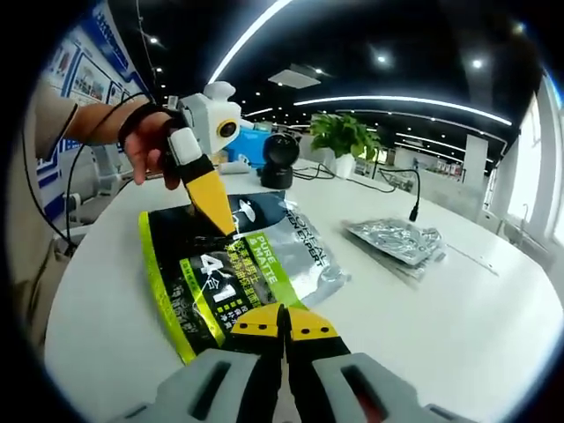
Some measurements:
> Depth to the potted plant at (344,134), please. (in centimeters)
Looks like 74.1 cm.
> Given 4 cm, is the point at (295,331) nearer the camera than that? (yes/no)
No
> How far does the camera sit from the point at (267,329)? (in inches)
It's roughly 3.0 in from the lens.
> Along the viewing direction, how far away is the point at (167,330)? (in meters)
Roughly 0.084 m from the viewpoint.
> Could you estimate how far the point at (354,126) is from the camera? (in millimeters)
That's 703 mm.
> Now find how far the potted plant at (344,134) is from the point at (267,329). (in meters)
Around 0.821 m, point to point.
